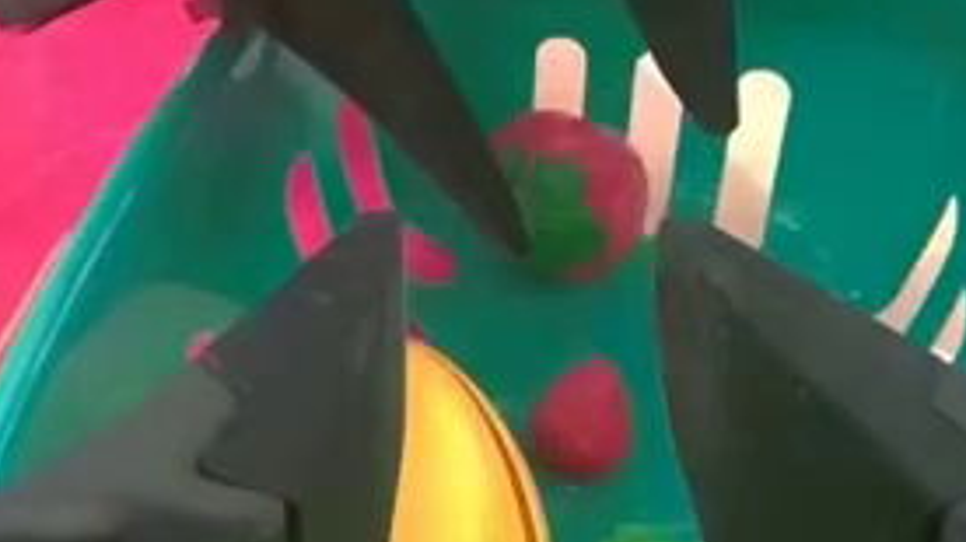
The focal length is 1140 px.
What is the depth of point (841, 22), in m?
0.273
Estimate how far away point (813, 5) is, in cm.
27.6
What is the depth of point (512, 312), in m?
0.299
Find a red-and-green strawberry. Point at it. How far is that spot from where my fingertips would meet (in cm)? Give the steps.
Where the fingertips would meet: at (530, 297), depth ~ 10.9 cm
Red-and-green strawberry: at (568, 190), depth ~ 28.6 cm
Ahead = object depth - fingertip depth = 28.6 - 10.9 = 17.7 cm
Right of the fingertips ~ 2.7 cm
Down from the fingertips ~ 0.3 cm
Distance = sqrt(ahead**2 + right**2 + down**2) = sqrt(17.7**2 + 2.7**2 + 0.3**2) = 17.9 cm
